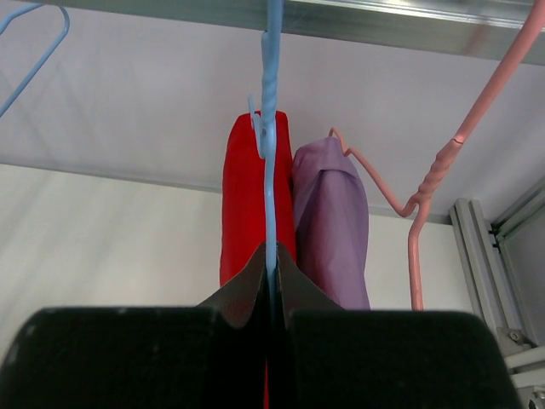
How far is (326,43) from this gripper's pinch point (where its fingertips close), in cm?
33.8

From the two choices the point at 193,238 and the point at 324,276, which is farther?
the point at 193,238

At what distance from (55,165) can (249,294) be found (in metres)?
0.71

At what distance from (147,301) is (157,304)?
16mm

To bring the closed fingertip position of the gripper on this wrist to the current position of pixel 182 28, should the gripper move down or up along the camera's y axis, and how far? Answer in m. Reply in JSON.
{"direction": "up", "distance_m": 0.235}

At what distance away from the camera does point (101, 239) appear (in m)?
0.57

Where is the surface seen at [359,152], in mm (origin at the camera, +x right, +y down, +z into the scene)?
(135, -88, 540)

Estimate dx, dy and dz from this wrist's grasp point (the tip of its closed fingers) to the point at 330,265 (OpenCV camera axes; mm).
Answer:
(41, 27, 97)

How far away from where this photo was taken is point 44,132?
57.8cm

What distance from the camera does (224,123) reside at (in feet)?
1.72

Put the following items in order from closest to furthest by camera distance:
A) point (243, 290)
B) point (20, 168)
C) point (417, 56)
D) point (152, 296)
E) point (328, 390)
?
point (328, 390), point (243, 290), point (417, 56), point (152, 296), point (20, 168)

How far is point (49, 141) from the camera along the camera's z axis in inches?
23.50

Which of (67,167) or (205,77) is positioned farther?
(67,167)

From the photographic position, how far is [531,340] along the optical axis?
1.575 feet

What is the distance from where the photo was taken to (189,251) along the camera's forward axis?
1.868 feet

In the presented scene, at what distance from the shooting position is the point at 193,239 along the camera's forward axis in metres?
0.58

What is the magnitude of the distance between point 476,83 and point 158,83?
0.43 metres

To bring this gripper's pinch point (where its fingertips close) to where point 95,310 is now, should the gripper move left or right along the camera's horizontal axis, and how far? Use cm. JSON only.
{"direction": "left", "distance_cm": 1.8}

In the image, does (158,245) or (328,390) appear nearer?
(328,390)

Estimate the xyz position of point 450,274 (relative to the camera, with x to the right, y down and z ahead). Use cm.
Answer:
(30.2, 11.9, 57.4)

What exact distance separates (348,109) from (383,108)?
49mm

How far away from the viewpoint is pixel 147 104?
507 mm

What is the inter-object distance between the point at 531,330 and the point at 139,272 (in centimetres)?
62.6

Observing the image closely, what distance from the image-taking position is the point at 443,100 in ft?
1.48

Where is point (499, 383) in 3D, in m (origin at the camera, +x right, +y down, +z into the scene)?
(0.020, 0.016, 0.030)

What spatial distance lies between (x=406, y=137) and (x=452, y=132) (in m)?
0.07

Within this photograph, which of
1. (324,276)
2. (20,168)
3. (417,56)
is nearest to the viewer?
(324,276)
